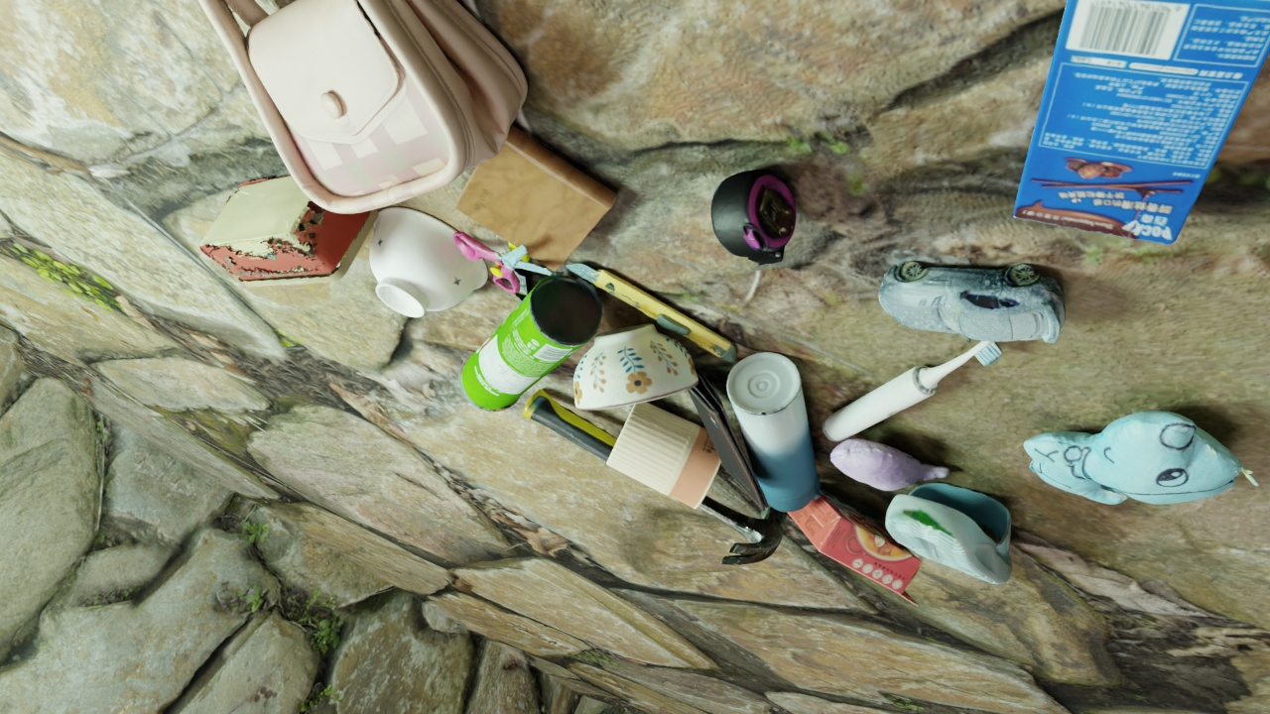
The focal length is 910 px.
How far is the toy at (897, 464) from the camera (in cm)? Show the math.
Edge pixels: (842, 441), (942, 478)
Actual span across the line of sight ≈ 9.8 cm
Span in the image = √((942 − 842)² + (478 − 441)²) = 107 px
Distance from the camera = focal length × actual span ÷ span in the image = 910 × 9.8 ÷ 107 = 83.3 cm
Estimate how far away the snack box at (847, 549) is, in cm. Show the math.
Edge pixels: (792, 511), (911, 581)
Actual span across the line of sight ≈ 14.4 cm
Span in the image = √((911 − 792)² + (581 − 511)²) = 138 px
Distance from the camera = focal length × actual span ÷ span in the image = 910 × 14.4 ÷ 138 = 95.0 cm
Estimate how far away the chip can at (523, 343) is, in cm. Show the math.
Edge pixels: (465, 393), (593, 287)
Actual span across the line of sight ≈ 16.2 cm
Span in the image = √((593 − 465)² + (393 − 287)²) = 166 px
Distance from the camera = focal length × actual span ÷ span in the image = 910 × 16.2 ÷ 166 = 88.8 cm
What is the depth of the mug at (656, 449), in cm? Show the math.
Edge pixels: (621, 430), (716, 476)
Actual span across the line of sight ≈ 11.3 cm
Span in the image = √((716 − 621)² + (476 − 430)²) = 106 px
Distance from the camera = focal length × actual span ÷ span in the image = 910 × 11.3 ÷ 106 = 97.0 cm
